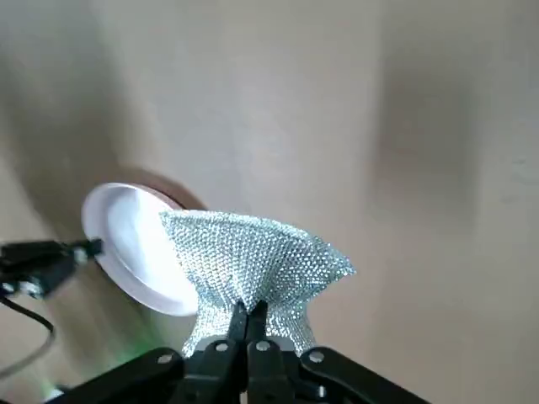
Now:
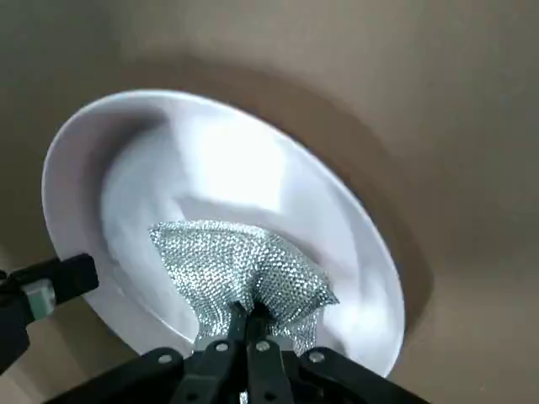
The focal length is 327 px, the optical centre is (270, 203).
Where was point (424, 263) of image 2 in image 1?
hidden
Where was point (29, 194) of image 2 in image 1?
[73, 208]
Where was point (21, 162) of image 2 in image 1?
[72, 194]
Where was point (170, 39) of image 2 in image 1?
[135, 163]
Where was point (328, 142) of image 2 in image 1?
[186, 203]
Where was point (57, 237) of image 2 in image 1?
[87, 229]
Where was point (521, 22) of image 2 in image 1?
[224, 180]
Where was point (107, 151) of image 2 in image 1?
[111, 196]
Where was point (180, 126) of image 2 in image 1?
[139, 191]
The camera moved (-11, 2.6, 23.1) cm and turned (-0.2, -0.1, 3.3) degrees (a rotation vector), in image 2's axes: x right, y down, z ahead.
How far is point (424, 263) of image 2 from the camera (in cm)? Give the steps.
Same point in image 1: hidden, so can't triangulate
Depth: about 12.7 cm
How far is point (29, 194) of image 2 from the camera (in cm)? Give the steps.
Same point in image 1: (73, 208)
Lens distortion: small
Without the rotation = (73, 208) rotated by (0.2, 0.1, -3.3) degrees = (74, 218)
Parallax in x = 74 - 29 = 45 px
Pixels from centre = 74 - 270 = -196 px
Depth = (focal length * move right - pixels from centre * move ahead) / parallax = (327 * (-11) - (-196) * 23.1) / 45 = (-3597 - (-4527.6)) / 45 = 930.6 / 45 = 20.7 cm
